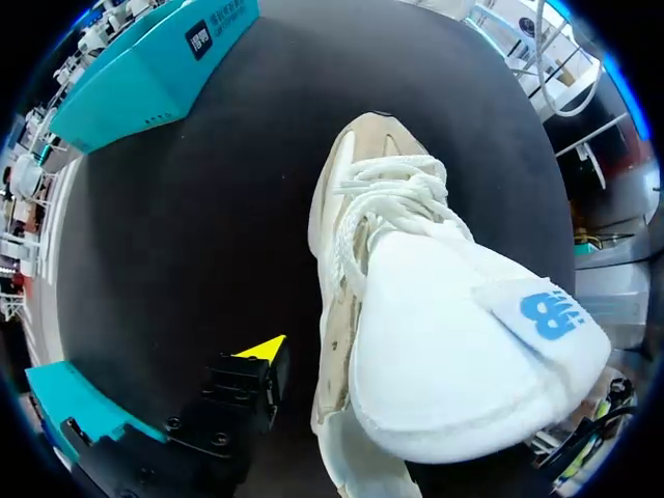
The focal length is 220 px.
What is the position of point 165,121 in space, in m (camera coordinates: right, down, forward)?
(-0.218, -0.176, 0.189)

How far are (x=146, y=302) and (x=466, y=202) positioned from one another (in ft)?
1.17

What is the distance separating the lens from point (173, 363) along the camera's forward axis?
163mm

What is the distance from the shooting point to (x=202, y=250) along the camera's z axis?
7.04 inches

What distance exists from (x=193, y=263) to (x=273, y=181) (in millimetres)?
107

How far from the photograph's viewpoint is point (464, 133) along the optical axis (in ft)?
0.69

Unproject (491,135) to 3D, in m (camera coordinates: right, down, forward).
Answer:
(0.230, -0.169, 0.214)

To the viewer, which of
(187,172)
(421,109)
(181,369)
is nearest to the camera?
(181,369)

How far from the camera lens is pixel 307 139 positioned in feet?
0.65

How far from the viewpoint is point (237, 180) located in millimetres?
188

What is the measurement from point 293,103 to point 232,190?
0.398ft

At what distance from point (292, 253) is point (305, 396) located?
131 mm

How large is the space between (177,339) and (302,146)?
0.23 meters

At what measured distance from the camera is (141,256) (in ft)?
0.57

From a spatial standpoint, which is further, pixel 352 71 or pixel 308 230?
pixel 352 71

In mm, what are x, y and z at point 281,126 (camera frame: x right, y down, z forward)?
(-50, -134, 197)

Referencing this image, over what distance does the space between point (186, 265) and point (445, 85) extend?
41.0cm

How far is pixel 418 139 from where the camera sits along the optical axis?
0.20 m

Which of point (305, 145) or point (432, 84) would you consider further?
point (432, 84)

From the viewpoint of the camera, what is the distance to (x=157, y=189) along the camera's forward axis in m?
0.18

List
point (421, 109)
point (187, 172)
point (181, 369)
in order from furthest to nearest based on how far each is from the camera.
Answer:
point (421, 109) > point (187, 172) > point (181, 369)

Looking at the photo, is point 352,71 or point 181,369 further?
point 352,71

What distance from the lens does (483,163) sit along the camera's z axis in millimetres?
206
